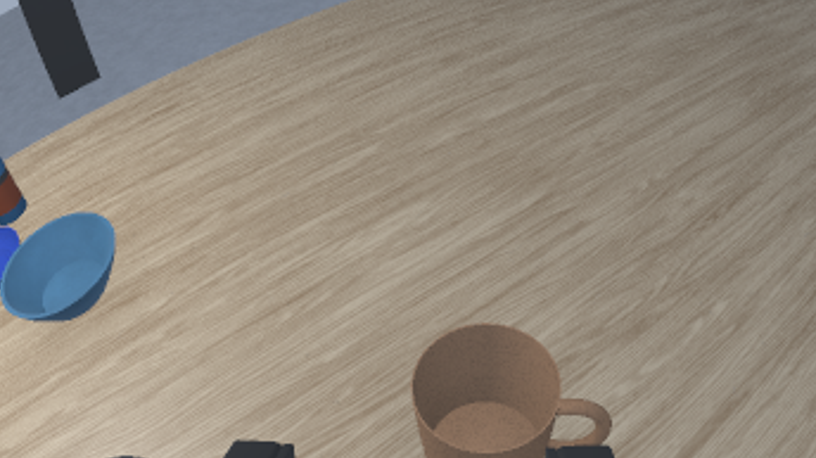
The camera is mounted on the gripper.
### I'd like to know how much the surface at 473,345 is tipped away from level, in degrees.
89

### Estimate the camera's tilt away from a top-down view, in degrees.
45

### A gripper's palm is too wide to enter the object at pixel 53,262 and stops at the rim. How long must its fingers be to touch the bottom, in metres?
0.04

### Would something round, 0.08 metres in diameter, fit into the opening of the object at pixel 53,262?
Yep.

